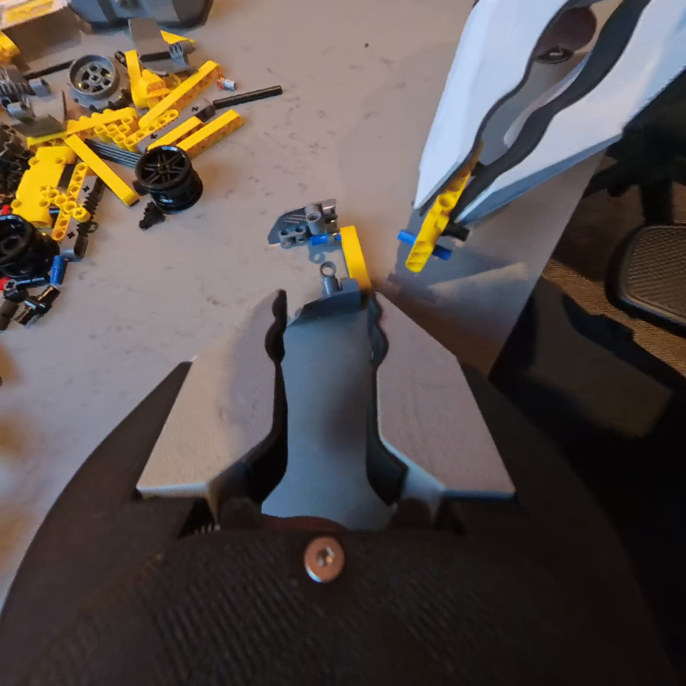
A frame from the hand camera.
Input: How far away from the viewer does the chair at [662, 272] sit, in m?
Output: About 0.221 m from the camera.
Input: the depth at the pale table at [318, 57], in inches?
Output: 8.9 in.
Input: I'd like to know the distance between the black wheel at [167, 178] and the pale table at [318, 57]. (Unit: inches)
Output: Around 5.7 in, point to point.
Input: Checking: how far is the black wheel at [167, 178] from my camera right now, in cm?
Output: 17.7 cm or so.
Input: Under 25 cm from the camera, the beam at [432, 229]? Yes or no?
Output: yes
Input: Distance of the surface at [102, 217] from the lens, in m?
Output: Depth: 0.189 m.
